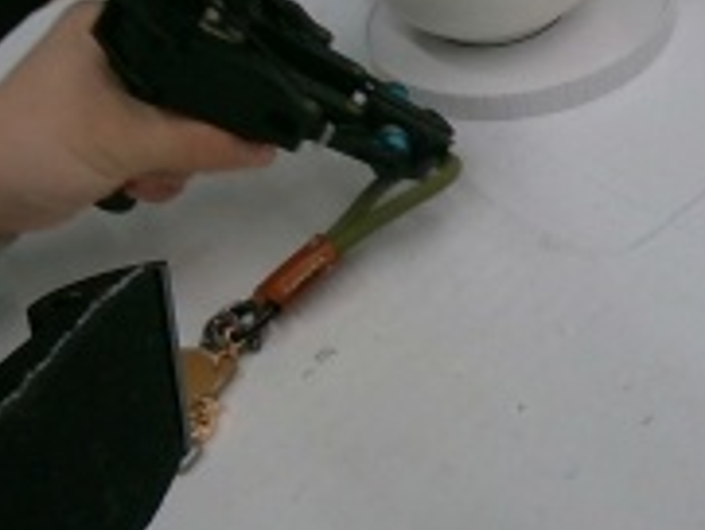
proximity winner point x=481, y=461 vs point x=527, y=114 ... point x=481, y=461
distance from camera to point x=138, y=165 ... 329 mm
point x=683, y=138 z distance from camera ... 362 mm
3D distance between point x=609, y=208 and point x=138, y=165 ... 188 mm
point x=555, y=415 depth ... 288 mm
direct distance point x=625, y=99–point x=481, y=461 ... 201 mm
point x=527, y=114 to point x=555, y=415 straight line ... 169 mm
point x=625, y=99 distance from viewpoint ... 391 mm
